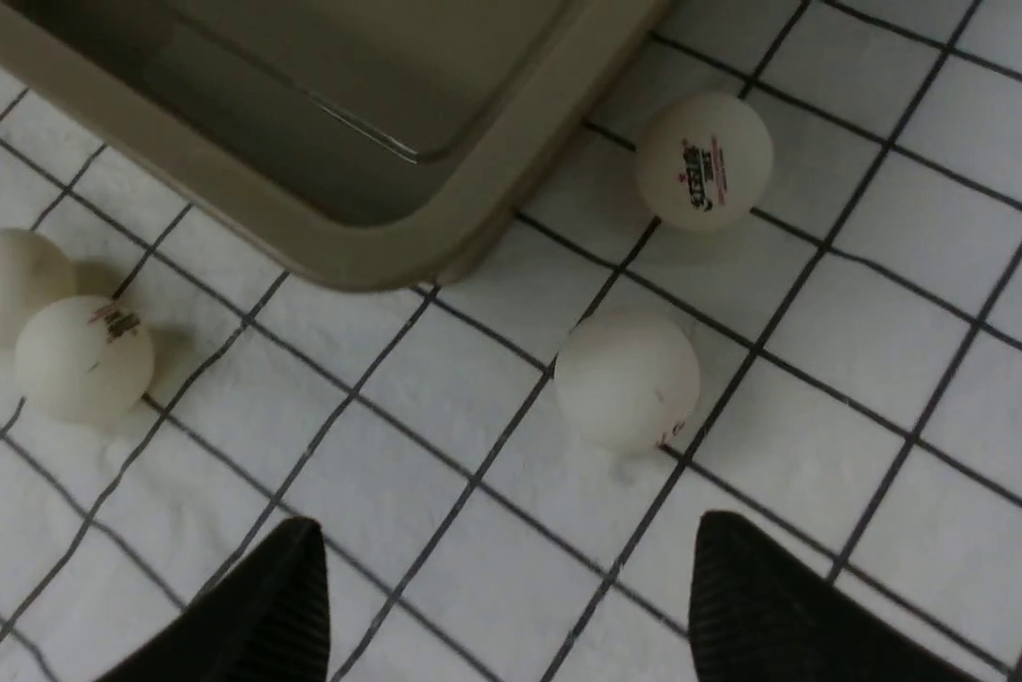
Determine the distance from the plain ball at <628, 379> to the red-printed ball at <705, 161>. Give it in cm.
6.9 cm.
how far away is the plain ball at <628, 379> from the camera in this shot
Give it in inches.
9.5 in.
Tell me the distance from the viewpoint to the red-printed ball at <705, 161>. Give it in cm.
25.2 cm.
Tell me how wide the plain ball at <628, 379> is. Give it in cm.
4.3 cm.
